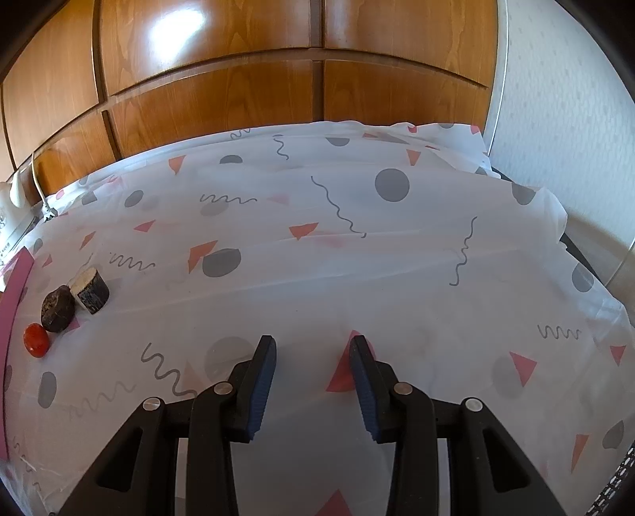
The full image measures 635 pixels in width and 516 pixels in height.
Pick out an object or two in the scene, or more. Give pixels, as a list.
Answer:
- small red tomato-like fruit [37,339]

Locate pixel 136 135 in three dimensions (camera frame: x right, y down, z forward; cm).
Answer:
(-31.9, -25.5, 30.1)

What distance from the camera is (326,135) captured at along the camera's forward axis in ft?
1.145

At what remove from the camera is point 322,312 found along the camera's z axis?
0.142m

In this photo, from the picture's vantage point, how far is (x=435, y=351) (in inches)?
4.81

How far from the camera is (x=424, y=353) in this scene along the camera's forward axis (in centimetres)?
12.2

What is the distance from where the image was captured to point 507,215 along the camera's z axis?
0.168 meters

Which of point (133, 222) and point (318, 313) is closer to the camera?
point (318, 313)

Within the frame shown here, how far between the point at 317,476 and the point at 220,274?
0.455 feet

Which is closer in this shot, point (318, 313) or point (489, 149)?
point (318, 313)

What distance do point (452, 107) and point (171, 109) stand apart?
0.528m

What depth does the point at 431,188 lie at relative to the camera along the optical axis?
0.611 ft

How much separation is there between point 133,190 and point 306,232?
0.848 ft

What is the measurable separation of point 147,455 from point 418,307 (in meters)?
0.153

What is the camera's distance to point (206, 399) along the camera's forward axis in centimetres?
6.5

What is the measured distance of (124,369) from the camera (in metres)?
0.111

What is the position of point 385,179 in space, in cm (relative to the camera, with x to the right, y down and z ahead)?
(6.5, -8.6, 19.6)

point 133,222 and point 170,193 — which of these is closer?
point 133,222
